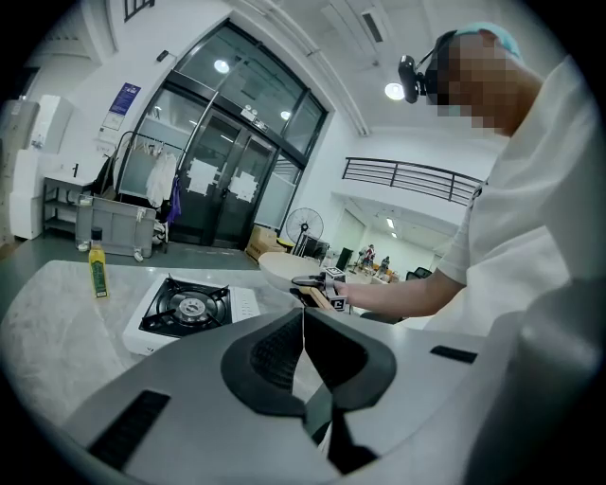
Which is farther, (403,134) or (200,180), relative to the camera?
(403,134)

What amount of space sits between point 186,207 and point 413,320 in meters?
3.253

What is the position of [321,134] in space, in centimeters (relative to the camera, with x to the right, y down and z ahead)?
(55.0, -293.0, 331.6)

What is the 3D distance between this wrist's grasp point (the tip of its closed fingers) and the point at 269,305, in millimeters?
530

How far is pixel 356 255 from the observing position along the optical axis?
6.752m

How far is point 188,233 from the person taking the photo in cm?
220.2

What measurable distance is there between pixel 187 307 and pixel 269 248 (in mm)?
2341

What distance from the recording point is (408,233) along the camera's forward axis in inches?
183.39

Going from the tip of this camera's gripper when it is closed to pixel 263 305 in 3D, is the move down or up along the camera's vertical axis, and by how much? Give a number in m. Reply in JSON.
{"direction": "down", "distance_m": 0.212}

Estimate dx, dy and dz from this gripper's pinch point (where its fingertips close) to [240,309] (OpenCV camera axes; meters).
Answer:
(-0.183, 0.142, 0.266)

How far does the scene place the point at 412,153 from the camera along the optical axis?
2.876 m

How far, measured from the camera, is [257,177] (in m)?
2.751

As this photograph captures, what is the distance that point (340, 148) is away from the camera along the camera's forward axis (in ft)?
12.279

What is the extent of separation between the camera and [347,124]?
3.559 metres

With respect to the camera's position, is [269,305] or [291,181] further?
[291,181]

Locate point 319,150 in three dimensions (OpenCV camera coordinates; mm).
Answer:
(470, -2352, 3272)

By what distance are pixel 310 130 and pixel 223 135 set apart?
234.8 centimetres

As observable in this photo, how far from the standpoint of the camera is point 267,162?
109.41 inches

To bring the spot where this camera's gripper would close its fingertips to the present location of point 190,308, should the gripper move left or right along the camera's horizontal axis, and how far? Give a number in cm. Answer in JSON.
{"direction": "left", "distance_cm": 29.0}

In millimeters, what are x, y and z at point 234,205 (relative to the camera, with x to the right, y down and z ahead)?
(-1324, -734, 2640)

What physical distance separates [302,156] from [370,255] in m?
4.869

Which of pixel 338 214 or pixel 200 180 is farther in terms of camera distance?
pixel 338 214

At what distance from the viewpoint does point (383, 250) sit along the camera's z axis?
5.787 metres

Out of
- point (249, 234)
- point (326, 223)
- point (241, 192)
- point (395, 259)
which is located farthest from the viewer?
point (395, 259)

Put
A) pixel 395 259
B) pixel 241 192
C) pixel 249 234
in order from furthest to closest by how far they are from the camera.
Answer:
pixel 395 259, pixel 249 234, pixel 241 192

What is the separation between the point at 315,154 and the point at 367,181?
1.604m

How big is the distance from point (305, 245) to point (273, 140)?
97.97 inches
